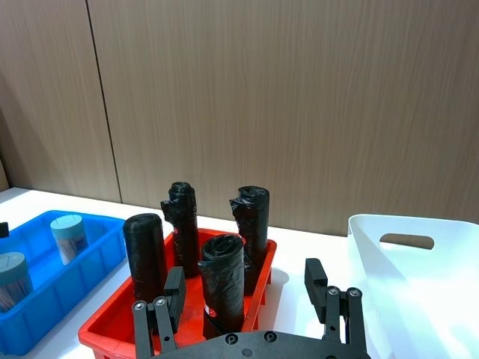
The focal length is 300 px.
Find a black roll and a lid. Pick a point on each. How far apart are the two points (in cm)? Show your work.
Black roll: pixel (221, 268), depth ≈ 28.1 cm
Lid: pixel (13, 268), depth ≈ 38.8 cm
Difference across the image ≈ 28.5 cm
Depth difference = 38.8 − 28.1 = 10.7 cm
Total distance = √(difference across the image² + depth difference²) = √(28.5² + 10.7²) = 30.4 cm
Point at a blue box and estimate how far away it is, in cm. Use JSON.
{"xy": [60, 286], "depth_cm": 40.3}
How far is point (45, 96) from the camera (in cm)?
72.2
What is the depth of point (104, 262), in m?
0.49
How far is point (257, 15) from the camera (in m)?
0.51
